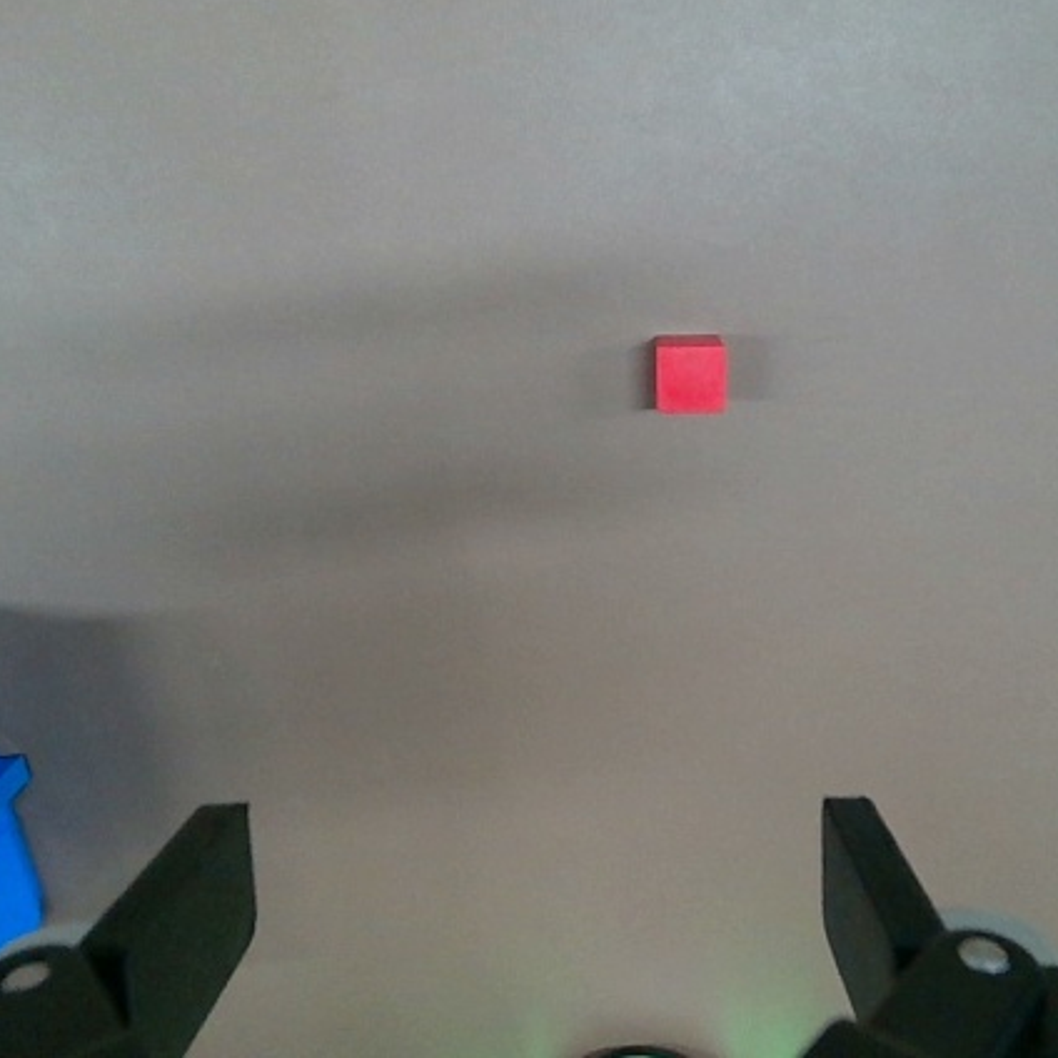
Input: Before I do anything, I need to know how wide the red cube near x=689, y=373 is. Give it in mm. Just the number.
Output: 37
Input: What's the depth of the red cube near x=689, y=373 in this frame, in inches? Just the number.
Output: 19.7
